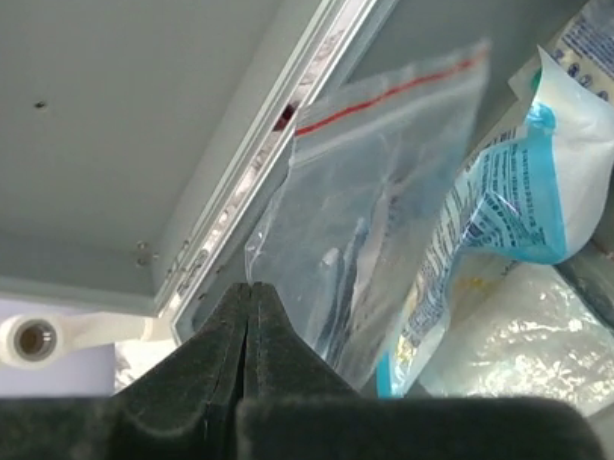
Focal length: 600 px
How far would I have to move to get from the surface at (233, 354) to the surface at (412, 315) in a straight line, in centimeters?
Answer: 16.9cm or so.
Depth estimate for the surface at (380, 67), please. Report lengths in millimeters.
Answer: Estimated at 218mm.
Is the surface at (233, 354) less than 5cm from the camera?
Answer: no
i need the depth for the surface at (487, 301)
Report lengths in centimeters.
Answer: 26.8cm from the camera.
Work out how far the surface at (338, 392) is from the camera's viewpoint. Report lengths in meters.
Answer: It's roughly 0.082m from the lens.
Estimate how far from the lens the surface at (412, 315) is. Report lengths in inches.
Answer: 10.1in from the camera.
